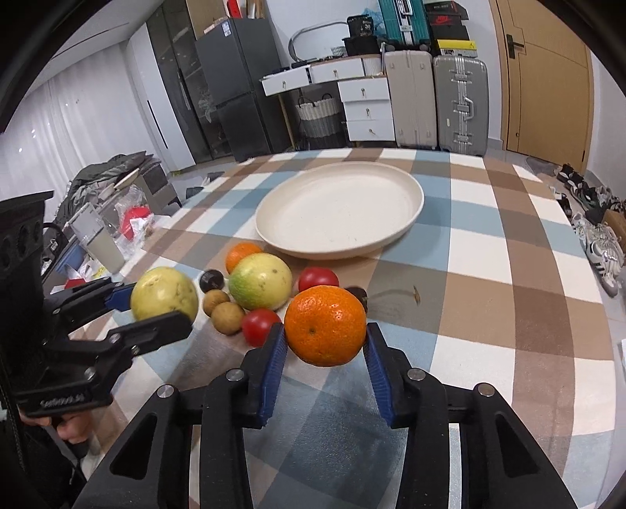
What distance separates the checked table at (527,313) from the camera in inches? Tell me briefly. Its depth is about 6.3 inches.
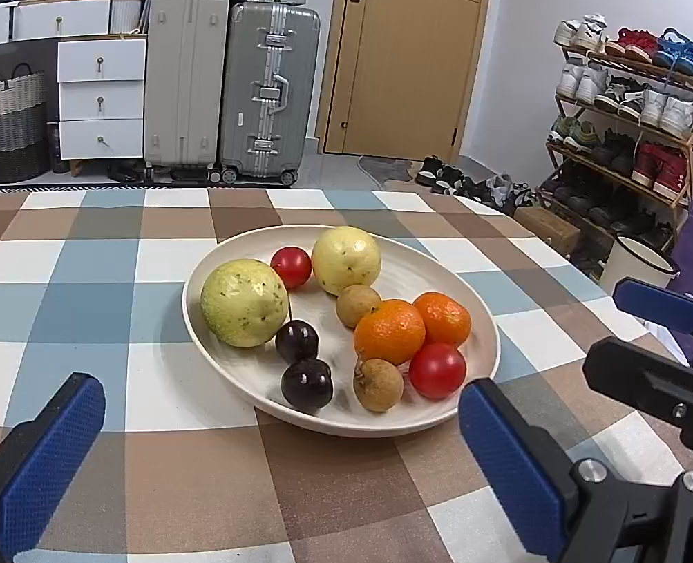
What distance separates the cream plate at (482,366) from the camera in inches? Tell me briefly. Its depth is about 11.1 inches.
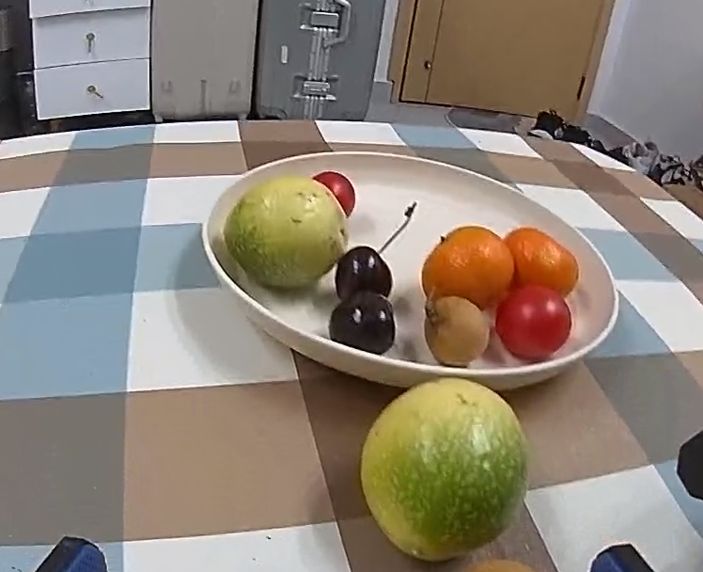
What distance separates the spot at (500,213) from the camera in inches? Tell me briefly. Its depth is about 15.5 inches.
